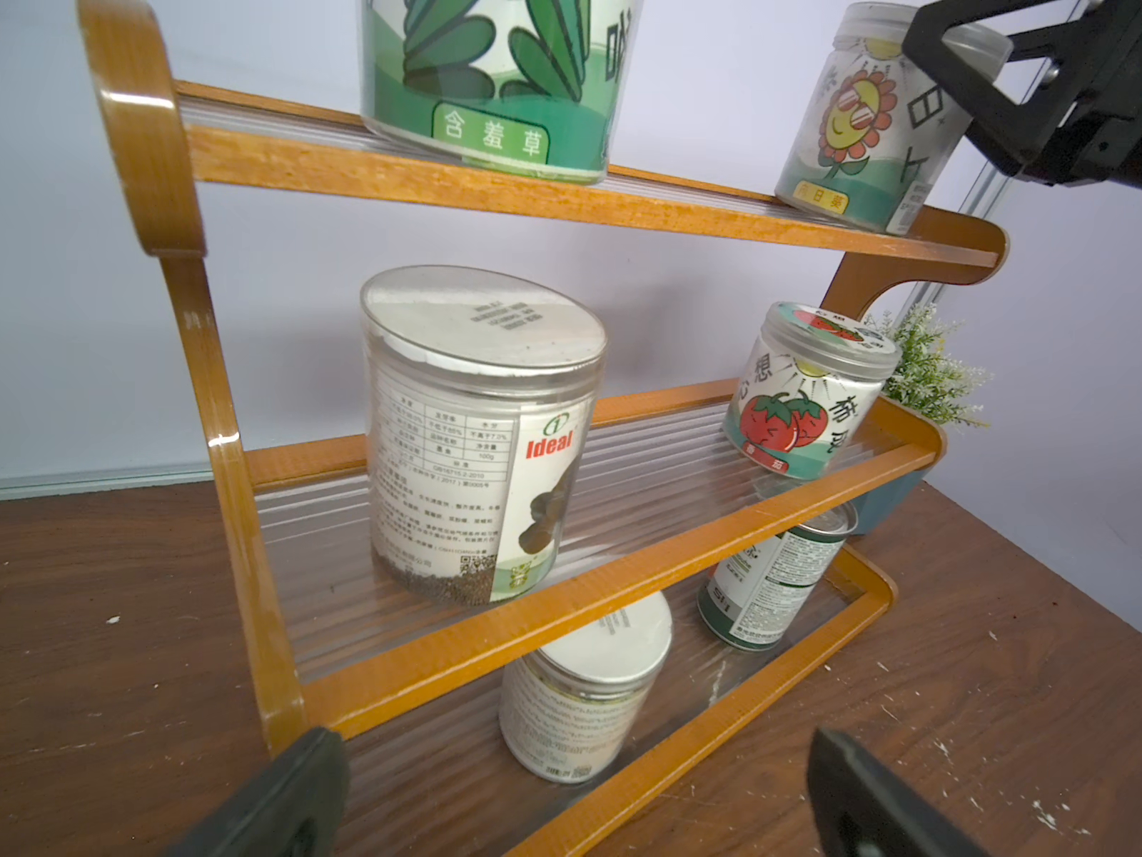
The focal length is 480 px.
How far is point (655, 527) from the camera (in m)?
0.26
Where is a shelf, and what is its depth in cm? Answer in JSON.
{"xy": [624, 574], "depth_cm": 21.7}
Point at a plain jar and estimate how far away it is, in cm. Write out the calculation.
Pixel: (475, 437)
Opposite edges: (367, 435), (586, 435)
Span in the image = 586 - 367 = 219 px
Real span ≈ 7.4 cm
Depth = focal length × real span / span in the image = 480 × 7.4 / 219 = 16.2 cm
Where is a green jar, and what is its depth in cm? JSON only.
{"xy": [499, 74], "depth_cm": 12.4}
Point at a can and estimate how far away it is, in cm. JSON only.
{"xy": [765, 590], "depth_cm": 35.7}
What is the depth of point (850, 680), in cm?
39.8
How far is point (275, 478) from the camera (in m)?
0.23
